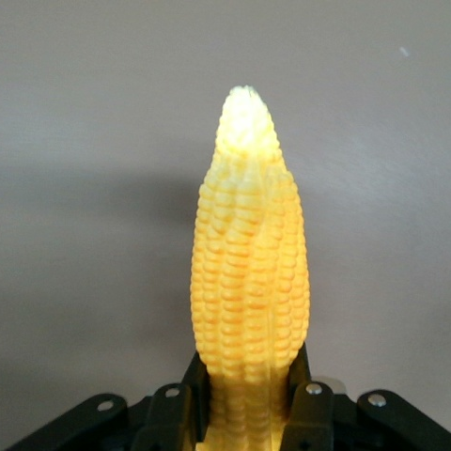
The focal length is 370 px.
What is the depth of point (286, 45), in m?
0.26
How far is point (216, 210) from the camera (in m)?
0.12
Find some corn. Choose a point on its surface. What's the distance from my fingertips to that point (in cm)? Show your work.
Where the fingertips would meet: pixel (252, 359), depth ≈ 16.4 cm
Corn: pixel (250, 287), depth ≈ 12.4 cm
Ahead = object depth - fingertip depth = 12.4 - 16.4 = -4.0 cm
Right of the fingertips ≈ 0.2 cm
Down from the fingertips ≈ -3.9 cm
Total distance = √(ahead² + right² + down²) = √((-4.0)² + 0.2² + (-3.9)²) = 5.6 cm
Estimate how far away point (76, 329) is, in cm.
28.5
